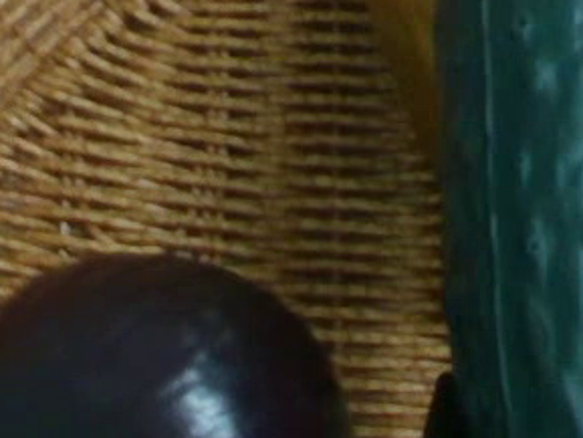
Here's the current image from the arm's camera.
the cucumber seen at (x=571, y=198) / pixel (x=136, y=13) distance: 177 mm.
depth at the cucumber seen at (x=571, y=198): 138 mm.
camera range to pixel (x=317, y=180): 281 mm.
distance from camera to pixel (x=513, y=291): 139 mm.
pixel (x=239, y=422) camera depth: 202 mm.
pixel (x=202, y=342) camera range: 206 mm.
